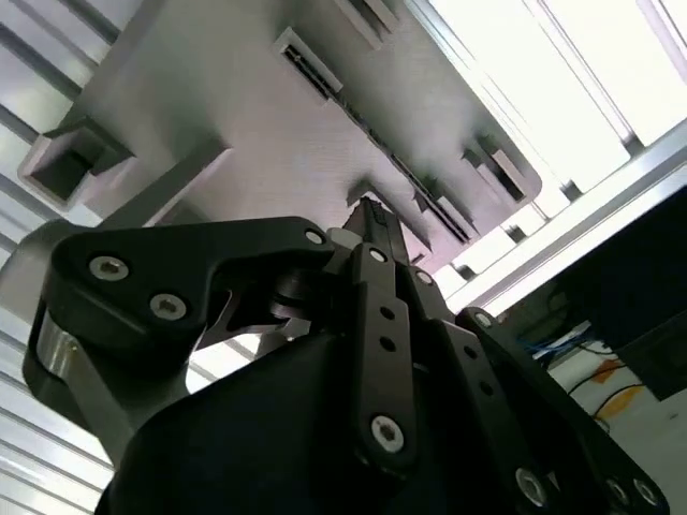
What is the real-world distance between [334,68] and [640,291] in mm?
995

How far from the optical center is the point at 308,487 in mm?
60

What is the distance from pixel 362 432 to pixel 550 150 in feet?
0.740

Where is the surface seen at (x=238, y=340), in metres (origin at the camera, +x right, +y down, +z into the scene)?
(-0.076, 0.064, 0.313)

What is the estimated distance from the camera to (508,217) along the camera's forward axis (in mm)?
253

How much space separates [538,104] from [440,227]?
0.084 m

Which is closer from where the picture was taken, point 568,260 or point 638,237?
point 568,260

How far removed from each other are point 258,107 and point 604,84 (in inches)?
7.20

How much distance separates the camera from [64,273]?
0.231ft

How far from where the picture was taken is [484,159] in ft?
0.771

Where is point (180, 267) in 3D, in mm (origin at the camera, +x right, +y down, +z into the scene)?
(-32, 3, 84)

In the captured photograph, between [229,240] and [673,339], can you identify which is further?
[673,339]

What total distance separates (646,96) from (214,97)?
0.752ft

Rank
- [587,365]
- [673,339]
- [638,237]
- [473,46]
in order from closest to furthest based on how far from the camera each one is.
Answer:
1. [473,46]
2. [673,339]
3. [638,237]
4. [587,365]

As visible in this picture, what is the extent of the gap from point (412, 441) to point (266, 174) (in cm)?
19.9

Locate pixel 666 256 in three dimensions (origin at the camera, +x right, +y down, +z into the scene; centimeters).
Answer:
(72.7, 0.6, 94.4)

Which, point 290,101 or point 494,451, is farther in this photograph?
point 290,101

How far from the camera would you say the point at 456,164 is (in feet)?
0.782

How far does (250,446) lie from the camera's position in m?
0.062

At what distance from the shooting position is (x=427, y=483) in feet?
0.222

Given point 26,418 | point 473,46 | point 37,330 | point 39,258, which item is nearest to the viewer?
point 37,330

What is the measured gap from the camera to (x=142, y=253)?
83mm

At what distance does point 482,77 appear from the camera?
0.724ft
